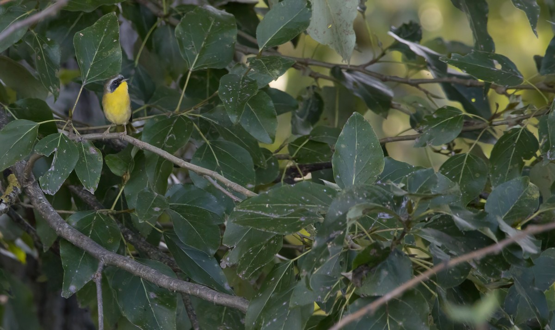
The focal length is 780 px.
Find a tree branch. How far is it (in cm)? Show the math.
Pixel: (113, 256)
Edge pixels: (13, 166), (244, 311)
Size in the image = √((244 − 13)² + (311 − 166)²) = 273 px
Real size ≈ 36.7 cm
Distance = focal length × real size ÷ size in the image = 780 × 36.7 ÷ 273 = 104.9 cm
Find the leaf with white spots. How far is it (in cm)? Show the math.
Pixel: (283, 208)
Edge pixels: (228, 219), (332, 197)
Size in the image = √((332 − 228)² + (219 − 197)²) = 106 px
Real size ≈ 12.4 cm
Distance = focal length × real size ÷ size in the image = 780 × 12.4 ÷ 106 = 91.2 cm
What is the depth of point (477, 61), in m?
1.197
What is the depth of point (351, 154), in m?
0.981
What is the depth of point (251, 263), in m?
1.032
